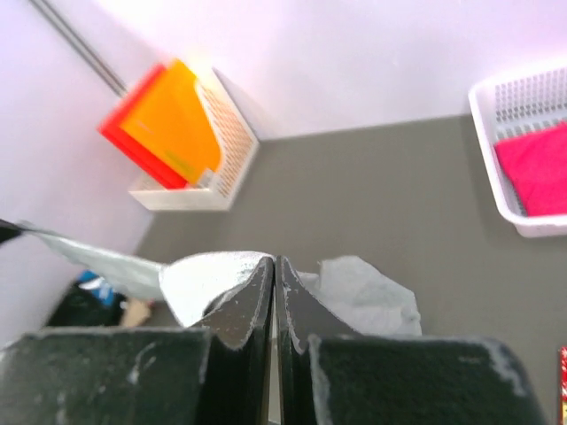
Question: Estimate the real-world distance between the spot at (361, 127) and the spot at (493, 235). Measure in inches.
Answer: 17.2

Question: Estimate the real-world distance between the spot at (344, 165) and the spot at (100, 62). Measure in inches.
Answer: 29.0

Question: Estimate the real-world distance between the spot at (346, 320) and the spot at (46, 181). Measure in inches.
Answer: 31.5

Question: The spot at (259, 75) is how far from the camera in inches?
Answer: 33.9

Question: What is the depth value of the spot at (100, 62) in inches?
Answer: 37.9

